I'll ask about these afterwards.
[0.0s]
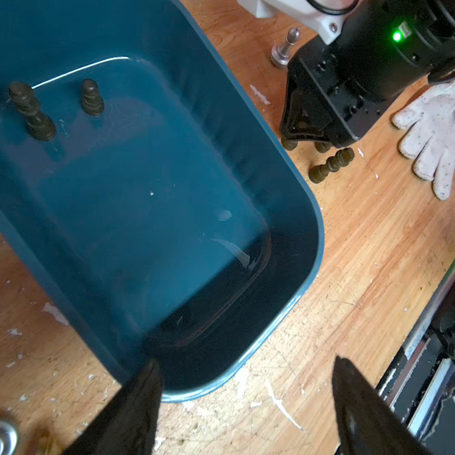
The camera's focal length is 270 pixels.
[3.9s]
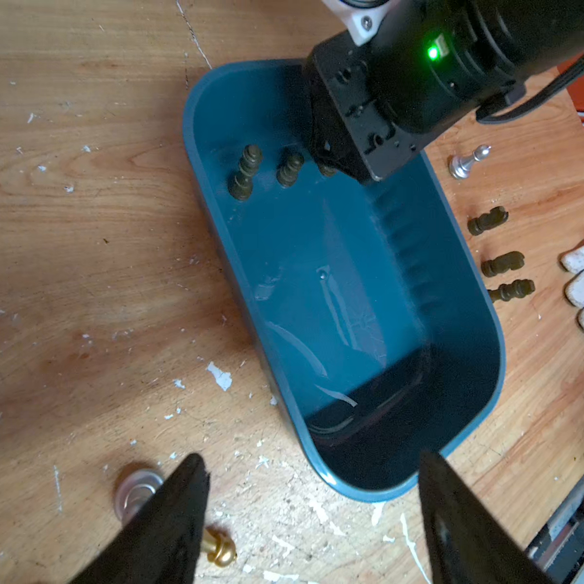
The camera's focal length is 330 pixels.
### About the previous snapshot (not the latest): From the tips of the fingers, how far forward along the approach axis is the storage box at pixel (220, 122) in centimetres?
17.6 centimetres

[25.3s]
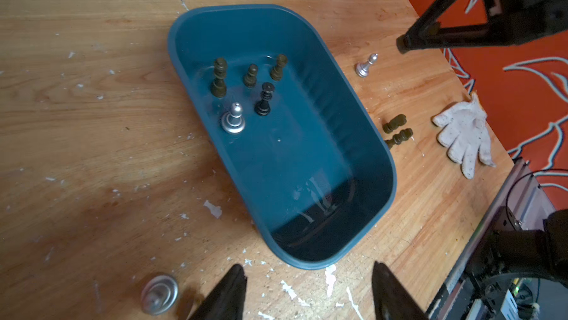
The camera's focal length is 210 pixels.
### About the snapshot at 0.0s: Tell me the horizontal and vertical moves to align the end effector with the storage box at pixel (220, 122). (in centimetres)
left: 1.9 centimetres, then up: 5.3 centimetres

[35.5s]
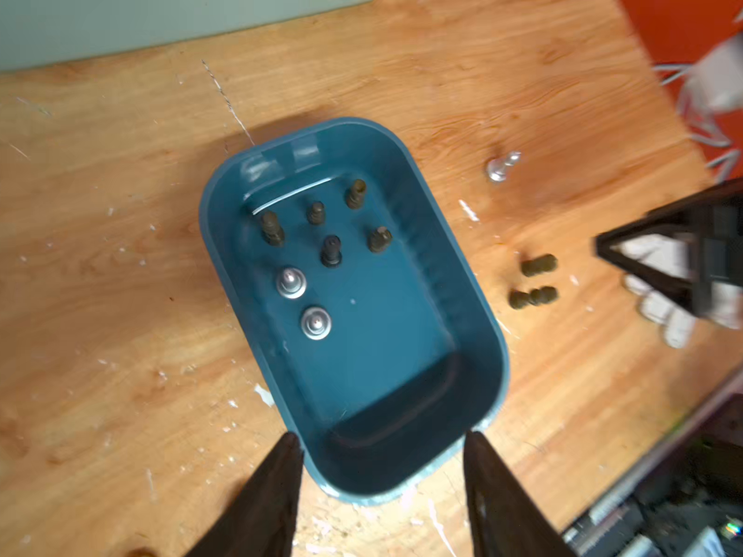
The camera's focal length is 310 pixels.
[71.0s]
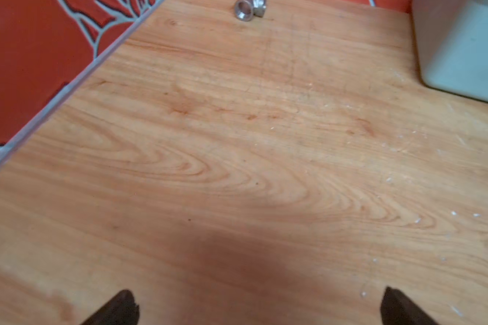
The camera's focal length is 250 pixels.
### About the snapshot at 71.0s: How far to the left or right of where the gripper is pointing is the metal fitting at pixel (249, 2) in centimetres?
left: 0.9 centimetres

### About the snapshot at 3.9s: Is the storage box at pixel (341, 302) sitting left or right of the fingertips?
right

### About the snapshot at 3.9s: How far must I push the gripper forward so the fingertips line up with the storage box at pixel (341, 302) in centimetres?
16.1 centimetres

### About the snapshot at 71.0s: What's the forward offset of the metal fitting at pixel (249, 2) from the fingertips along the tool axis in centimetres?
31.2 centimetres

